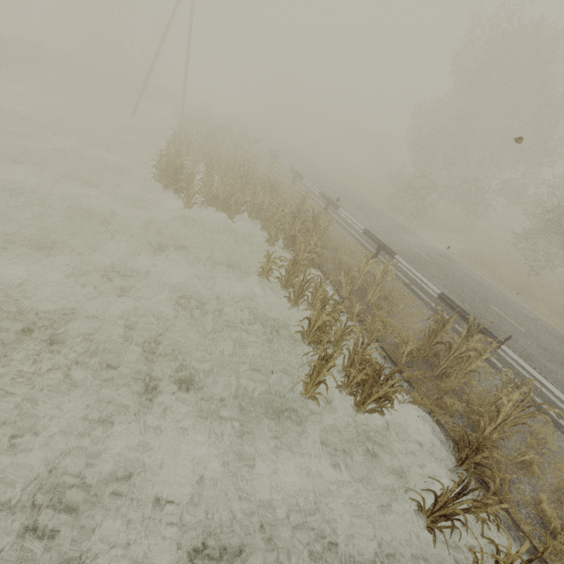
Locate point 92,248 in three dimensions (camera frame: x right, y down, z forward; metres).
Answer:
(-5.58, -0.97, 8.28)

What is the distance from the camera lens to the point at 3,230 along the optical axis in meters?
7.69

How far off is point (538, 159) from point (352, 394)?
2681 centimetres

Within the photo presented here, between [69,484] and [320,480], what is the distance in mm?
3895

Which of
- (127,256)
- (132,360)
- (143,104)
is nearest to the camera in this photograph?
(132,360)

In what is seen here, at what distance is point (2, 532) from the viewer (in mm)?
3406

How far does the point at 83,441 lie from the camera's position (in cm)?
441

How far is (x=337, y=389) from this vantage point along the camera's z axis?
691cm

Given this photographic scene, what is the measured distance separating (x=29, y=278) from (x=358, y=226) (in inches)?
498

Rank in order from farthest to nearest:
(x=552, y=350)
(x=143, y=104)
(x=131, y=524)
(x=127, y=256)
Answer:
(x=143, y=104), (x=552, y=350), (x=127, y=256), (x=131, y=524)

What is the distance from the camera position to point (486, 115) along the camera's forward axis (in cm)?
2508

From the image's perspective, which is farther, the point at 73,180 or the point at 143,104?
the point at 143,104

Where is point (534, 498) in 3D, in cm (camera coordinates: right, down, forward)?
(490, 420, 547)

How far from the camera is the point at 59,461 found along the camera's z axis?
412cm

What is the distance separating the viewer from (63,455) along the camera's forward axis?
4199mm

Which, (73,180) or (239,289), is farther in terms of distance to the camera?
(73,180)

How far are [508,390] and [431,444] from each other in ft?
7.18

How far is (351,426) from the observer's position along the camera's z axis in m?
6.16

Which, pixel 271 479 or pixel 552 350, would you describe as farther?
pixel 552 350

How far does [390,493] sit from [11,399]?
676 centimetres

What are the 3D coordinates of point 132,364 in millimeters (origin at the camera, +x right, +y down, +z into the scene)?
(-3044, 1679, 5746)

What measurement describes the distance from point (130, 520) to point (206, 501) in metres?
1.02

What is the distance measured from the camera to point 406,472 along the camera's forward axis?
568cm
